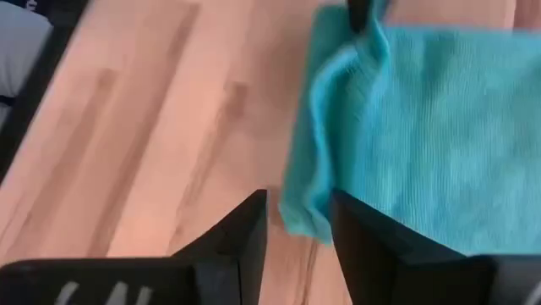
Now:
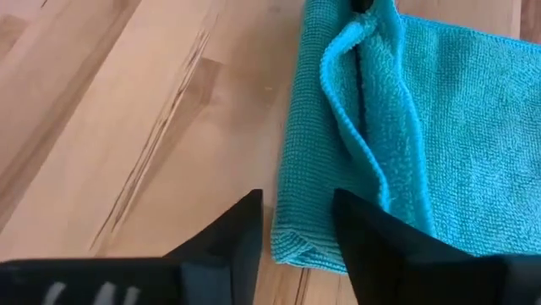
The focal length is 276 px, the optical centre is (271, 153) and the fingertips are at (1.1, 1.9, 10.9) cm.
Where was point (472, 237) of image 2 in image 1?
[447, 213]
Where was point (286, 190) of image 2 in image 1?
[294, 178]
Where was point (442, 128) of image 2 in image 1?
[425, 124]
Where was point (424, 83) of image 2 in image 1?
[410, 87]
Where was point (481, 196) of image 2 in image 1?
[458, 179]
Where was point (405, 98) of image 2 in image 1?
[387, 103]
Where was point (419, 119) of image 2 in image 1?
[405, 118]
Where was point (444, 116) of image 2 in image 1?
[427, 114]
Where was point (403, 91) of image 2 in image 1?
[387, 99]
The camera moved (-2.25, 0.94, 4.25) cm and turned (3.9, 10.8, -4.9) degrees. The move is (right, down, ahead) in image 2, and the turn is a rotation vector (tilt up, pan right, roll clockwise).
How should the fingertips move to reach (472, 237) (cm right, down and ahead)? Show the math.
Match in image 1: (447, 213)
Lens distortion: small
Corrected for the turn = (447, 213) rotated by (-3.9, -10.8, 4.9) degrees = (377, 238)
Parallax in x = 377 - 472 = -95 px
Pixels from centre = 377 - 271 = 106 px
Depth = (focal length * move right - pixels from centre * move ahead) / parallax = (276 * (-2.25) - 106 * 4.25) / (-95) = (-621 - 450.5) / (-95) = -1071.5 / (-95) = 11.3 cm
Right of the camera ≈ 8.4 cm
Down from the camera ≈ 3.5 cm
Offset = (right, down, depth) - fingertips = (8.4, 3.5, 11.3) - (1.1, 1.9, 10.9) = (7.3, 1.6, 0.4) cm
Between the fingers? no
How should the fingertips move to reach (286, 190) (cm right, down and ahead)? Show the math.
Match in image 1: (294, 178)
Lens distortion: small
Corrected for the turn = (294, 178) rotated by (-3.9, -10.8, 4.9) degrees = (239, 197)
Parallax in x = 239 - 286 = -47 px
Pixels from centre = 239 - 271 = -32 px
Depth = (focal length * move right - pixels from centre * move ahead) / parallax = (276 * (-2.25) - (-32) * 4.25) / (-47) = (-621 - (-136)) / (-47) = -485 / (-47) = 10.3 cm
Right of the camera = (x - centre x) * depth / focal length = (286 - 271) * 10.3 / 276 = 0.6 cm
Down from the camera = (y - centre y) * depth / focal length = (190 - 153) * 10.3 / 276 = 1.4 cm
Offset = (right, down, depth) - fingertips = (0.6, 1.4, 10.3) - (1.1, 1.9, 10.9) = (-0.5, -0.5, -0.6) cm
Between the fingers? yes
